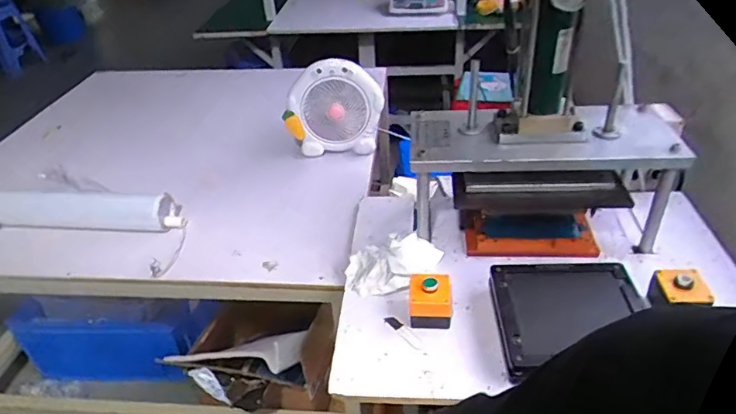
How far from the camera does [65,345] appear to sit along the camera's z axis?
150.6 cm

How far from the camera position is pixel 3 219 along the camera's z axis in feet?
3.842

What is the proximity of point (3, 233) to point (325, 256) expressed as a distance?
0.734 metres

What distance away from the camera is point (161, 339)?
1.506 metres

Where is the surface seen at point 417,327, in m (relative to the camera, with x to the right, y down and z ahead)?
(0.087, 0.210, 0.907)

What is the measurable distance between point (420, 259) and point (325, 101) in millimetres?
580

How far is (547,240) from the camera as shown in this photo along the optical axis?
1053 millimetres

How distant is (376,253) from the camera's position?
1.001 meters

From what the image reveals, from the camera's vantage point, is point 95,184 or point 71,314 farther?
point 71,314

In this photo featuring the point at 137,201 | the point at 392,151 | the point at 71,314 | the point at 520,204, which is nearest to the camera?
the point at 520,204

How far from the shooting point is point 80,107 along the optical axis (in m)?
1.553

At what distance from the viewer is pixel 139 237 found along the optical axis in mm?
1195

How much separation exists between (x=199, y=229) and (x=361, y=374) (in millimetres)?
669

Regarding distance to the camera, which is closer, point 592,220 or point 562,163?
point 562,163

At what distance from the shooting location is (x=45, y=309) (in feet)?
4.849

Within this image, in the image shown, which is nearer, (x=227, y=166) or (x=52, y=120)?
(x=227, y=166)

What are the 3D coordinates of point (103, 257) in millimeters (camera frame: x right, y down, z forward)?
(-617, 118, 1216)

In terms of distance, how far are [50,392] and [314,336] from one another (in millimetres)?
868

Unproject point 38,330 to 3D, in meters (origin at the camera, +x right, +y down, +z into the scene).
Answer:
(-0.941, 0.353, 1.489)

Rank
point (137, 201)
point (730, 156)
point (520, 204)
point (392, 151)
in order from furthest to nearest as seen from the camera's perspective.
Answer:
point (392, 151) > point (730, 156) > point (137, 201) > point (520, 204)

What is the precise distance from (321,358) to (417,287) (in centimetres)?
55.2

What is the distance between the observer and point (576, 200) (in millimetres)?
1042

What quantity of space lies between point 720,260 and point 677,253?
106 mm
